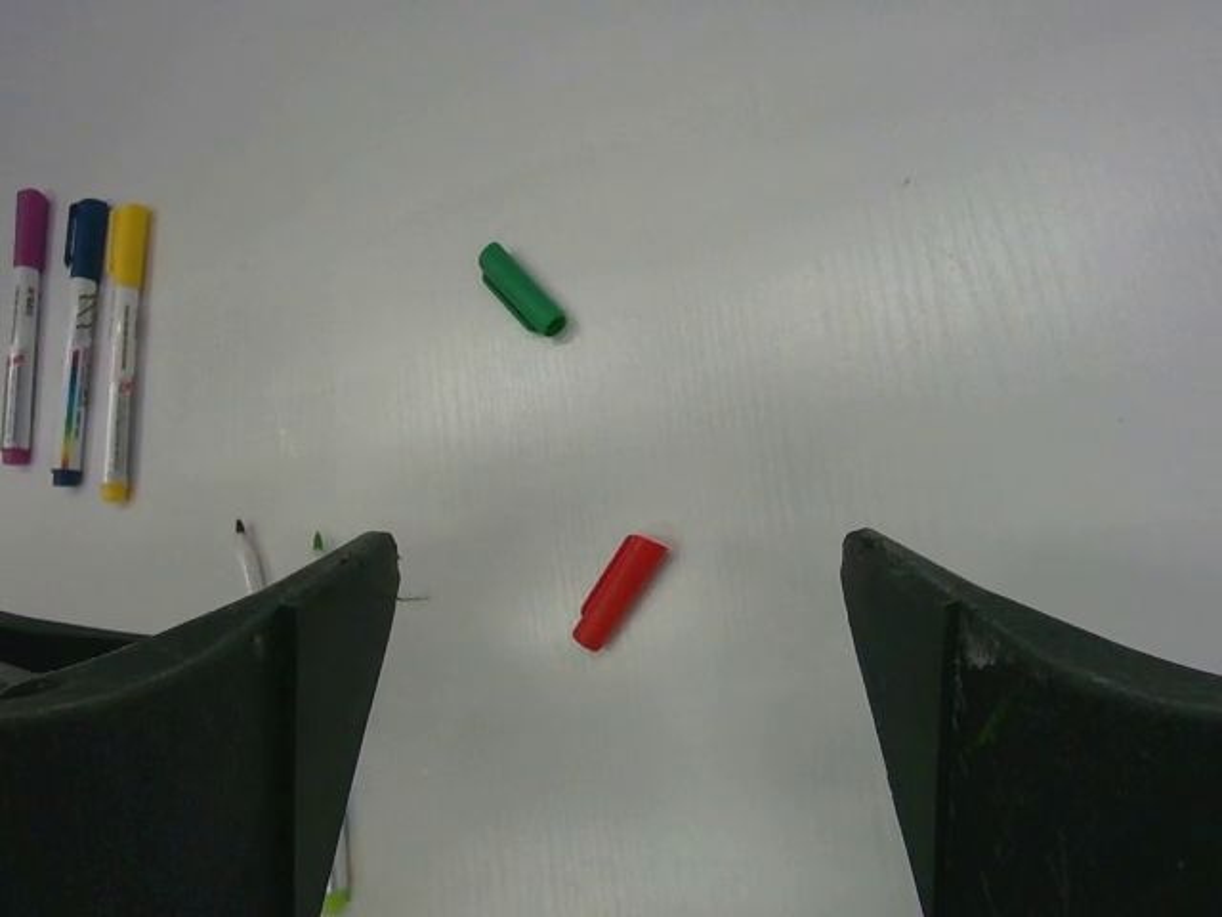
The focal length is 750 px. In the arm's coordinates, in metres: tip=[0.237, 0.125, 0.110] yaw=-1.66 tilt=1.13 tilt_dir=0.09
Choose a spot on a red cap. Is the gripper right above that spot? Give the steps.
Red cap: pixel (638, 558)
Going straight down, the gripper lands at: (731, 575)
Offset right in the picture ~ -0.028 m
Offset up in the picture ~ 0.006 m
Picture right, in the arm's axes = (cos(yaw), sin(yaw)) = (cos(-1.66), sin(-1.66)) = (-0.089, -0.996)
Picture up, in the arm's axes = (-sin(yaw), cos(yaw)) = (0.996, -0.089)
Move = offset right * picture right + offset up * picture up = -0.028 * (-0.089, -0.996) + 0.006 * (0.996, -0.089) = (0.008, 0.027) m
Goal = tip + move = (0.237, 0.125) + (0.008, 0.027) = (0.245, 0.152) m
Length of the move = sqrt(0.008**2 + 0.027**2) = 0.028 m
Lined up (within 0.02 m)? 0.028 >= 0.02, so no
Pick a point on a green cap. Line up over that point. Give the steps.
Green cap: pixel (520, 295)
Going straight down, the gripper lands at: (731, 575)
Offset right in the picture ~ -0.069 m
Offset up in the picture ~ 0.100 m
Picture right, in the arm's axes = (cos(yaw), sin(yaw)) = (cos(-1.66), sin(-1.66)) = (-0.089, -0.996)
Picture up, in the arm's axes = (-sin(yaw), cos(yaw)) = (0.996, -0.089)
Move = offset right * picture right + offset up * picture up = -0.069 * (-0.089, -0.996) + 0.100 * (0.996, -0.089) = (0.106, 0.060) m
Goal = tip + move = (0.237, 0.125) + (0.106, 0.060) = (0.343, 0.185) m
Length of the move = sqrt(0.106**2 + 0.060**2) = 0.122 m
Lined up before the move (within 0.02 m)? 0.122 >= 0.02, so no
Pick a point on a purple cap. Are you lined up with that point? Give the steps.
Purple cap: pixel (31, 201)
Going straight down, the gripper lands at: (731, 575)
Offset right in the picture ~ -0.347 m
Offset up in the picture ~ 0.196 m
Picture right, in the arm's axes = (cos(yaw), sin(yaw)) = (cos(-1.66), sin(-1.66)) = (-0.089, -0.996)
Picture up, in the arm's axes = (-sin(yaw), cos(yaw)) = (0.996, -0.089)
Move = offset right * picture right + offset up * picture up = -0.347 * (-0.089, -0.996) + 0.196 * (0.996, -0.089) = (0.226, 0.328) m
Goal = tip + move = (0.237, 0.125) + (0.226, 0.328) = (0.463, 0.453) m
Length of the move = sqrt(0.226**2 + 0.328**2) = 0.398 m
Lined up (within 0.02 m)? 0.398 >= 0.02, so no
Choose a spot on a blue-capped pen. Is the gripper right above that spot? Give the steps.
Blue-capped pen: pixel (86, 214)
Going straight down, the gripper lands at: (731, 575)
Offset right in the picture ~ -0.303 m
Offset up in the picture ~ 0.180 m
Picture right, in the arm's axes = (cos(yaw), sin(yaw)) = (cos(-1.66), sin(-1.66)) = (-0.089, -0.996)
Picture up, in the arm's axes = (-sin(yaw), cos(yaw)) = (0.996, -0.089)
Move = offset right * picture right + offset up * picture up = -0.303 * (-0.089, -0.996) + 0.180 * (0.996, -0.089) = (0.206, 0.286) m
Goal = tip + move = (0.237, 0.125) + (0.206, 0.286) = (0.443, 0.411) m
Length of the move = sqrt(0.206**2 + 0.286**2) = 0.352 m
Lined up (within 0.02 m)? 0.352 >= 0.02, so no
